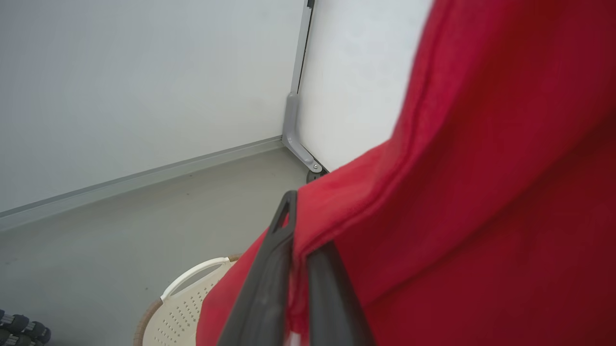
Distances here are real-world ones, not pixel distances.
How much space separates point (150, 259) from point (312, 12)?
2.431ft

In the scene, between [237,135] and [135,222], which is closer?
[135,222]

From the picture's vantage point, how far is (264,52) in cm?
61.2

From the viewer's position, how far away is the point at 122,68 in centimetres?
46.1

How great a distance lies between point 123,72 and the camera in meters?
0.466

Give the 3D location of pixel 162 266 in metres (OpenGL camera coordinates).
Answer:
(-0.331, -0.168, -0.528)

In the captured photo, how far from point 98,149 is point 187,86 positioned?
0.254 metres

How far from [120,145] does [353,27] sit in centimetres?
63.2

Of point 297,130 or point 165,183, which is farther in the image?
point 297,130

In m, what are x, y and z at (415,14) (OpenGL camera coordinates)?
(0.205, 0.346, -0.437)

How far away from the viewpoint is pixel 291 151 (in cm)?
90.4

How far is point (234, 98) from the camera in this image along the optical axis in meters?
0.650

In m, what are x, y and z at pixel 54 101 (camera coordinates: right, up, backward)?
(-0.492, 0.180, -0.425)

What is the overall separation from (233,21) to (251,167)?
417 millimetres

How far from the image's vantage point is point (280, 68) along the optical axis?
670mm

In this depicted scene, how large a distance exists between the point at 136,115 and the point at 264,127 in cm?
35.5

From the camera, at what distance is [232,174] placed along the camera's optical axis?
2.520 feet

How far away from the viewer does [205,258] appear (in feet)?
1.846

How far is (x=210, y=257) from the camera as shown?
567mm

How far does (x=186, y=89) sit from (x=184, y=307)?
48.6 cm

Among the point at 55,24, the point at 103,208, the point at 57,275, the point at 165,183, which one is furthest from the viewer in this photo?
the point at 165,183

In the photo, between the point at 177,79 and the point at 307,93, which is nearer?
the point at 177,79

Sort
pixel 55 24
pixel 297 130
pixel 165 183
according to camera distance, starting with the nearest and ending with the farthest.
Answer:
pixel 55 24 < pixel 165 183 < pixel 297 130
